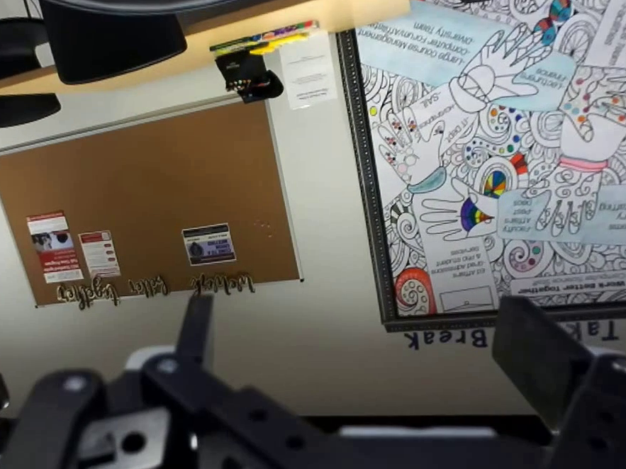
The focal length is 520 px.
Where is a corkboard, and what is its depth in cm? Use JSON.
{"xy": [145, 190], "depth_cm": 308.0}
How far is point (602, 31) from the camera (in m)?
2.186
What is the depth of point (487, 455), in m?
0.091
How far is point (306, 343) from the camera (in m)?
3.068
